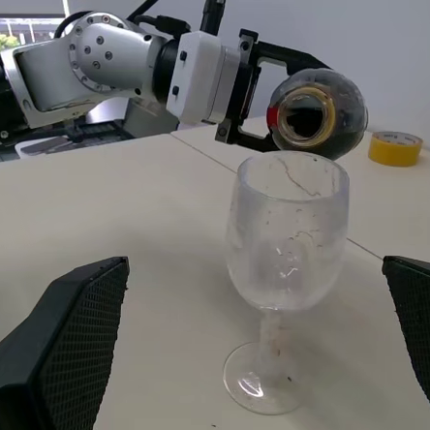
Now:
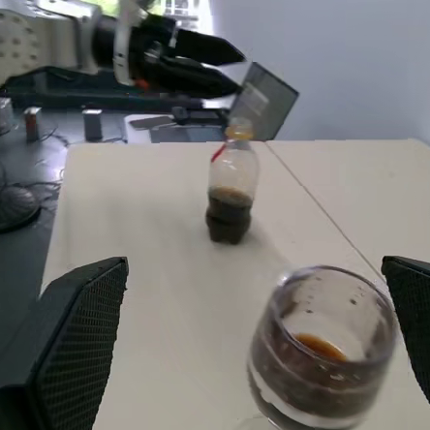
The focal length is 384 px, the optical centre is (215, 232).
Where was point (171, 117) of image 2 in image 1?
[66, 137]
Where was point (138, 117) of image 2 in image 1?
[30, 143]
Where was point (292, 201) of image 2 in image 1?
[211, 175]
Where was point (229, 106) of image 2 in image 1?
[122, 116]
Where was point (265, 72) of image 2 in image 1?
hidden
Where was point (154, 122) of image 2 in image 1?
[48, 145]
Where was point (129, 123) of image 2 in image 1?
[21, 150]
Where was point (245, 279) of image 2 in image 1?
[190, 243]
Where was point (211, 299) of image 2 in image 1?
[164, 266]
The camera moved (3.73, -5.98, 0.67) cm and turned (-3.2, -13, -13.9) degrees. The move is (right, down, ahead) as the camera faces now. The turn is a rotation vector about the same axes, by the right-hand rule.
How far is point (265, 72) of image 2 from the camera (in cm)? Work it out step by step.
In image 1: hidden, so can't triangulate
Depth ≈ 91.0 cm
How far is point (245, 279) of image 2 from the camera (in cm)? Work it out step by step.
In image 1: (190, 243)
Lens distortion: small
Corrected for the turn = (190, 243) rotated by (3.2, 13, 13.9) degrees = (278, 226)
Shift in y = 226 - 279 = -53 px
Pixels from centre = 226 - 232 = -6 px
Depth = (focal length × move down - pixels from centre × move ahead) / shift = (384 × (-5.98) - (-6) × 0.67) / (-53) = (-2296.32 - (-4.02)) / (-53) = -2292.3 / (-53) = 43.3 cm
